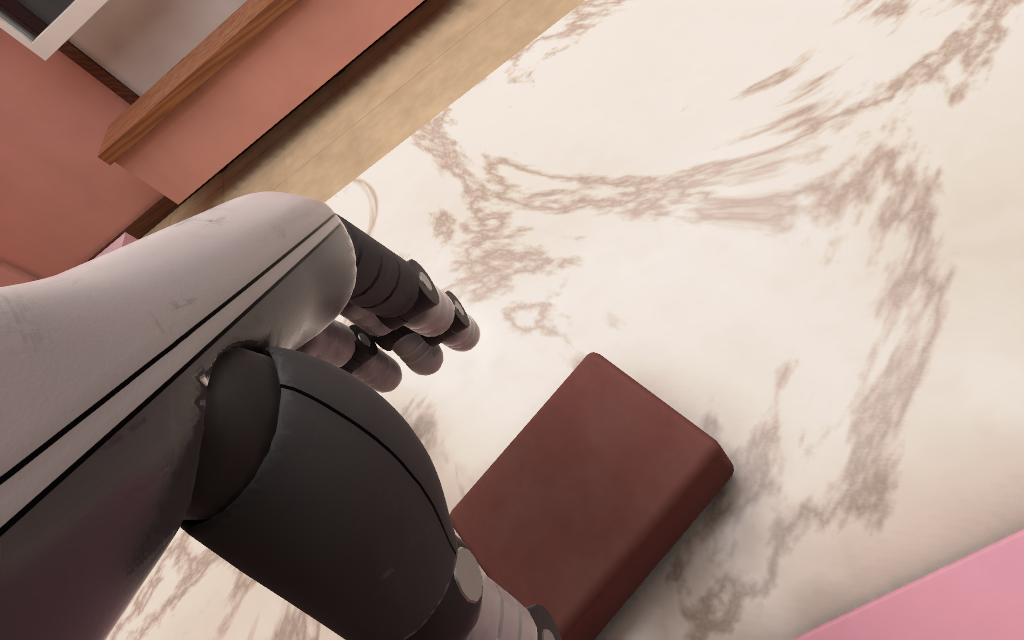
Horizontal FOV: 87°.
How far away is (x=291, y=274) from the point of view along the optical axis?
4.86 inches

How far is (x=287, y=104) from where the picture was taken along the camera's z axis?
105.24 inches

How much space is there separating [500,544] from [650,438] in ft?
0.340

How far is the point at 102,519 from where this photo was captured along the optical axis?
69mm

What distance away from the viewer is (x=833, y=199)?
36.1 cm

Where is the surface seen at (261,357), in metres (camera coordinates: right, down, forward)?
(-0.048, 0.007, 0.103)

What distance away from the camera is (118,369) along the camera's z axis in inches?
3.07

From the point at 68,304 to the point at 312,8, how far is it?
112.24 inches

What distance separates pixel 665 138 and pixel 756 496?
11.87 inches

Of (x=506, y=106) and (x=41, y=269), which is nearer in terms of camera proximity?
(x=506, y=106)

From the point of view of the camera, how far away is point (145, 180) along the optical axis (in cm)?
271.1

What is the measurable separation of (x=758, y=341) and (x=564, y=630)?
204 millimetres

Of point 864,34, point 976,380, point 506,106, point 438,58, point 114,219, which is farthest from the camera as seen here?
point 114,219

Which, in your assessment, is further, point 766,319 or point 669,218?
point 669,218

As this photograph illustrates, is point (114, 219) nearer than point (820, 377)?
No

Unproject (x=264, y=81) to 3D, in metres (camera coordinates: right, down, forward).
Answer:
(-1.174, -1.132, 2.569)

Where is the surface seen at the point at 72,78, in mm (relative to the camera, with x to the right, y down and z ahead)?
(-2155, -1184, 2654)

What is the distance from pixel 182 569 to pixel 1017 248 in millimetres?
674

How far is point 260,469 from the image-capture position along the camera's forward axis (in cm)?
9.2

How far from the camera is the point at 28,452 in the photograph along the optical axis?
65mm

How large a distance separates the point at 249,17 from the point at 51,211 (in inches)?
68.93

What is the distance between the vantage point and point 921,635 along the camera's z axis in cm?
22.7

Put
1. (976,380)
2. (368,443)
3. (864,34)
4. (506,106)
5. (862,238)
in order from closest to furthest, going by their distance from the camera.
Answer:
(368,443)
(976,380)
(862,238)
(864,34)
(506,106)
